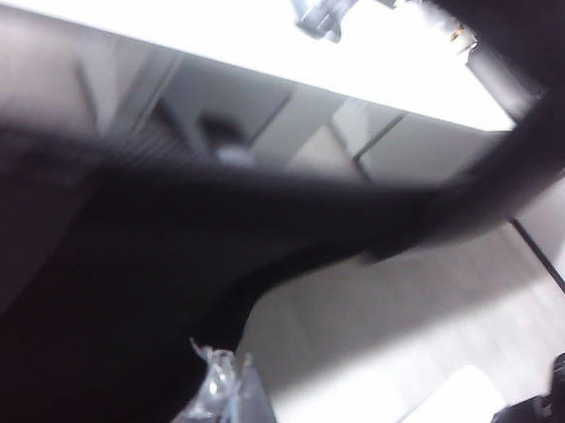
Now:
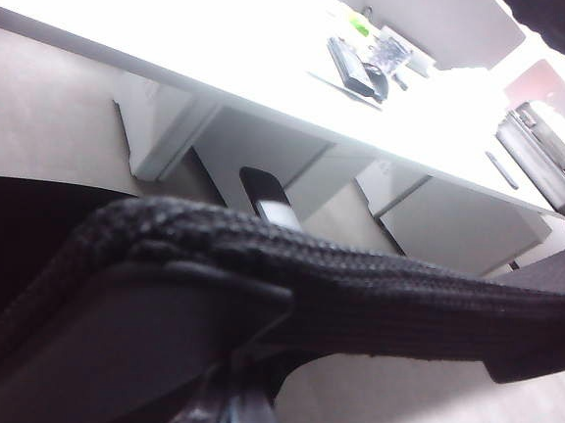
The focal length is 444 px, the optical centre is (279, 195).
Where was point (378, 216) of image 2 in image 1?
[357, 158]
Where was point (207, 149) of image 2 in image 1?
[176, 102]
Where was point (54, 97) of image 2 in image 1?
[11, 60]
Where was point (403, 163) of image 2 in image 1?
[363, 99]
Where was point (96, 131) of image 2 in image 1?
[60, 92]
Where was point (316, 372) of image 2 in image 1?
[302, 308]
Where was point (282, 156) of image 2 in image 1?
[251, 103]
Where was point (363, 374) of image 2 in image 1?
[348, 306]
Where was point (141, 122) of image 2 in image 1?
[105, 79]
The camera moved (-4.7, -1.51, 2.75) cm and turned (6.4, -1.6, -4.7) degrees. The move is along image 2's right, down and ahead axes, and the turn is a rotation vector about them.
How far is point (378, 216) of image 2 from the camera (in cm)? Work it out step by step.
Match in image 1: (357, 158)
Lens distortion: small
With the camera's turn undone = (357, 158) rotated by (-6.4, 1.6, 4.7) degrees = (370, 215)
Shift in x = 370 - 378 = -8 px, too small to triangulate
Depth by eye ≈ 302.7 cm
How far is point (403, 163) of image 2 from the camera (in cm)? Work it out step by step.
Match in image 1: (363, 99)
Lens distortion: small
With the camera's turn undone = (363, 99) rotated by (-6.4, 1.6, 4.7) degrees = (380, 157)
Shift in x = 380 - 403 = -23 px
Pixels from centre = 380 - 279 = 101 px
Depth = (focal length · move right - pixels from centre · move ahead) / shift = (444 · (-4.7) - 101 · 2.75) / (-23) = (-2086.8 - 277.75) / (-23) = -2364.55 / (-23) = 102.8 cm
